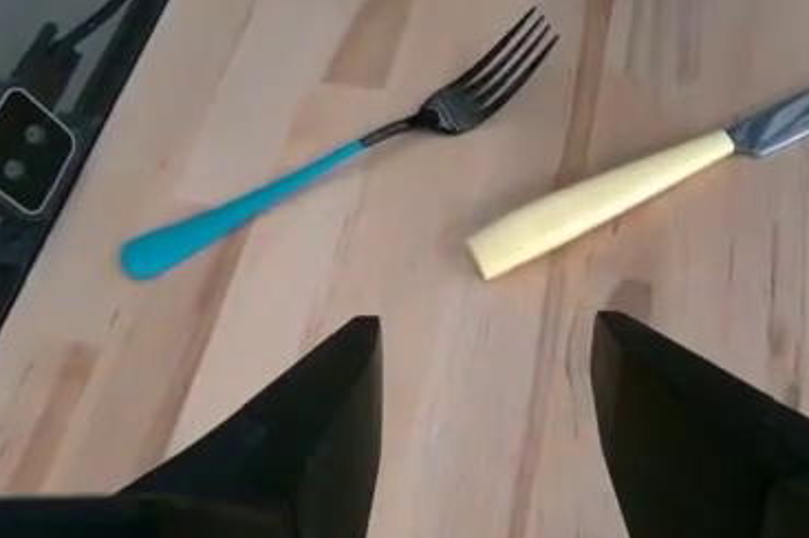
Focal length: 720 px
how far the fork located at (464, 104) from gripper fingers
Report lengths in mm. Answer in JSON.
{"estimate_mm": 213}
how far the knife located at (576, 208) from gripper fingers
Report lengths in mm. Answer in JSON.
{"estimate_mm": 167}
